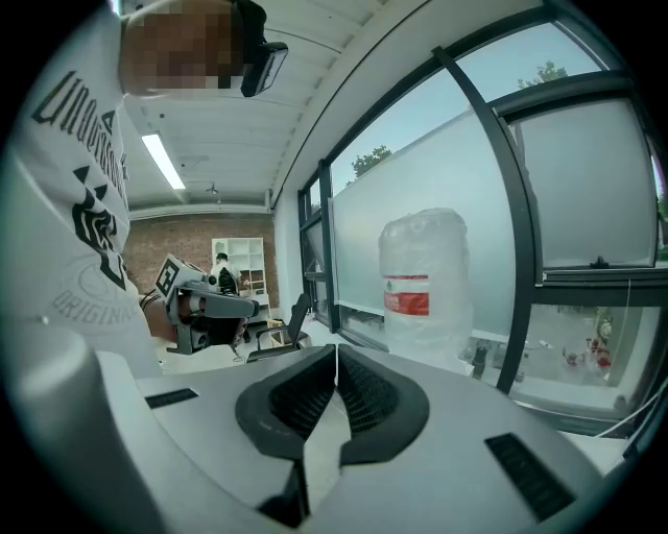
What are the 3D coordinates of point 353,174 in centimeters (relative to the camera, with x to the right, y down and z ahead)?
(17.1, -98.0, 148.3)

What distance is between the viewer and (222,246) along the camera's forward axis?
9.107ft

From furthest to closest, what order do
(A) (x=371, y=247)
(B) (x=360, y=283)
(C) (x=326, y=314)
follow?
(C) (x=326, y=314) → (B) (x=360, y=283) → (A) (x=371, y=247)

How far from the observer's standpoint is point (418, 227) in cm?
35.0

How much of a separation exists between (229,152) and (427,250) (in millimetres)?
2681

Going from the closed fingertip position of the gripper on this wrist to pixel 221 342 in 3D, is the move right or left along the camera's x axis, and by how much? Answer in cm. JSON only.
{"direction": "left", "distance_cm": 20.1}

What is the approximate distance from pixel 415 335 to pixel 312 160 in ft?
7.458

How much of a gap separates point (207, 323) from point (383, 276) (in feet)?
1.464

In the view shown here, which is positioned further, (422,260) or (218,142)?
(218,142)

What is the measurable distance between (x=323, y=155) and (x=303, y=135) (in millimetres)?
375

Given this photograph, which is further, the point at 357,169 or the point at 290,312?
the point at 290,312

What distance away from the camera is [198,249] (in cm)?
261.8

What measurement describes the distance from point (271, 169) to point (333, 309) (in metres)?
2.443

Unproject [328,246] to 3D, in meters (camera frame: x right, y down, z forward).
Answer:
(-0.104, -0.269, 1.885)

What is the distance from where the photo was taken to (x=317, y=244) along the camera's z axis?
7.452 feet

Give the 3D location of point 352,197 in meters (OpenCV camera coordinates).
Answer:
(0.155, -0.719, 1.498)

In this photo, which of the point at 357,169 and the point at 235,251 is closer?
the point at 357,169

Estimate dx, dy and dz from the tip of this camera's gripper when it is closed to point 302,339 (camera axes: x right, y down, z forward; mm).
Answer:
(-405, 787, 1643)

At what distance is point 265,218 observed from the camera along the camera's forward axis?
11.003 ft

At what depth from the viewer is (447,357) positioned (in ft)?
1.002

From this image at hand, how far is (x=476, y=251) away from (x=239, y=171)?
316.8 cm

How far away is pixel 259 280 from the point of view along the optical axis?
3.163m

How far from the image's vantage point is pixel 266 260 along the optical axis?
3309 mm

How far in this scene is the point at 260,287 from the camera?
3165mm

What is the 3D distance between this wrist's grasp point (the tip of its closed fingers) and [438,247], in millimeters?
345

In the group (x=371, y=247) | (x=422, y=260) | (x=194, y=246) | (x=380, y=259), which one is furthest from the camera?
(x=194, y=246)

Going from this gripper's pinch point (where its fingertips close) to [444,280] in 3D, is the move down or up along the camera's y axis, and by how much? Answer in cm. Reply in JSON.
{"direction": "up", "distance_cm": 2.7}
